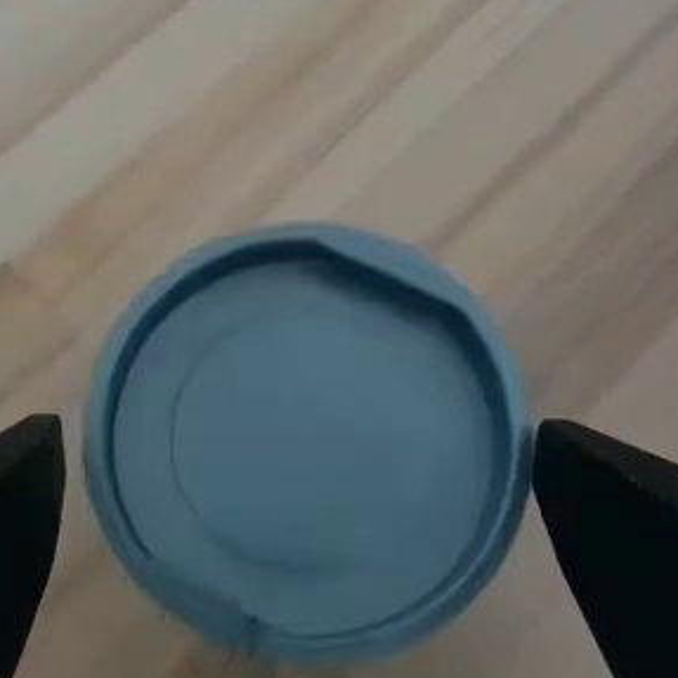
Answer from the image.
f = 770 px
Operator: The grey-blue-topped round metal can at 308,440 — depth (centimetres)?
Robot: 11.1 cm
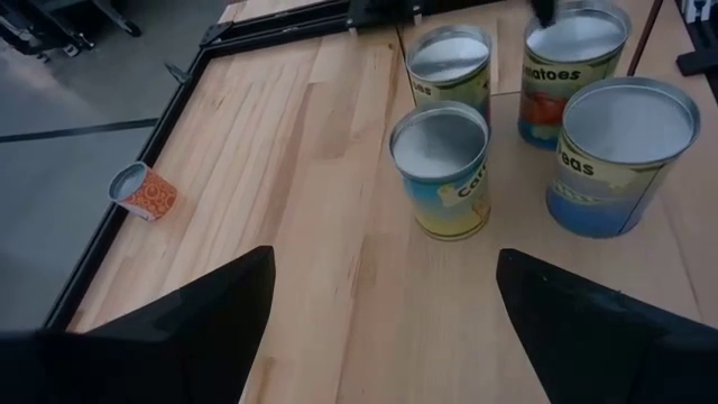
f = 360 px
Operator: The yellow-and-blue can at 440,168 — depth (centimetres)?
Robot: 24.4 cm
